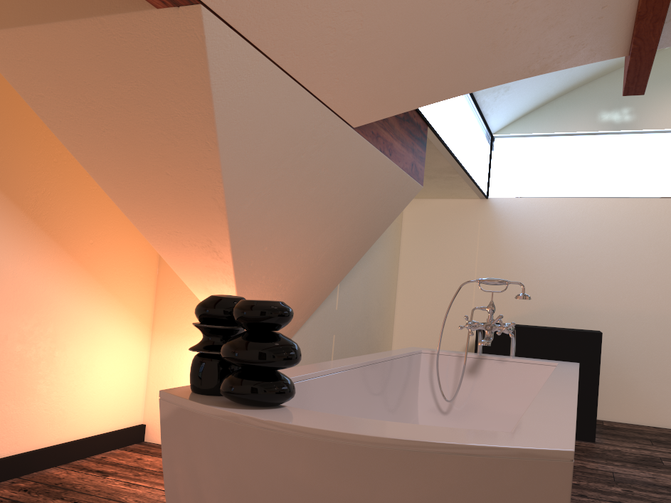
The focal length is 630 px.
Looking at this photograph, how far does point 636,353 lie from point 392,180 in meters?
3.32

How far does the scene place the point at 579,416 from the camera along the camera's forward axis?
4431 mm

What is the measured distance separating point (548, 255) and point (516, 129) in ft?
3.99

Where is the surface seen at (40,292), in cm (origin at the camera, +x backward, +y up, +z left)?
(-279, -18, 131)

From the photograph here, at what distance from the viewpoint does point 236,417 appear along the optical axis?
3.61ft

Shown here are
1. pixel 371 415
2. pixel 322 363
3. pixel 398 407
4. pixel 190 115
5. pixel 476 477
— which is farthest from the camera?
pixel 398 407

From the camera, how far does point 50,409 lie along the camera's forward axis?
287cm

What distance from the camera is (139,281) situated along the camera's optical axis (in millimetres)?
3403

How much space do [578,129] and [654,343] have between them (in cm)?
198

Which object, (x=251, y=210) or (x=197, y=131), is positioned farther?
(x=251, y=210)

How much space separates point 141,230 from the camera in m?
2.55

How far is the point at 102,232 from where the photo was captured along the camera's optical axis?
3130 millimetres

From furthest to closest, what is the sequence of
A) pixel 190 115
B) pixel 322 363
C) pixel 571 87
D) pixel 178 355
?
pixel 571 87 > pixel 178 355 > pixel 322 363 > pixel 190 115

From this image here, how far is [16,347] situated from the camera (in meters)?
2.68

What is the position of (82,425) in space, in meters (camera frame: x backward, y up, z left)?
(-3.07, -0.86, 1.25)

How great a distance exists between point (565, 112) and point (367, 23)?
4.39 meters

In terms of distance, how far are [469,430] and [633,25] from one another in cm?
223

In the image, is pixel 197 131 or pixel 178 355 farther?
pixel 178 355

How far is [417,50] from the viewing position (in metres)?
2.20

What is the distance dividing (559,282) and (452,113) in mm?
2042

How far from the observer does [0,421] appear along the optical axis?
2619 mm

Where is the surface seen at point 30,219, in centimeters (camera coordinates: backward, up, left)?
(-272, 14, 132)

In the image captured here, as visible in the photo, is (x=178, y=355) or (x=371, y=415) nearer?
(x=371, y=415)
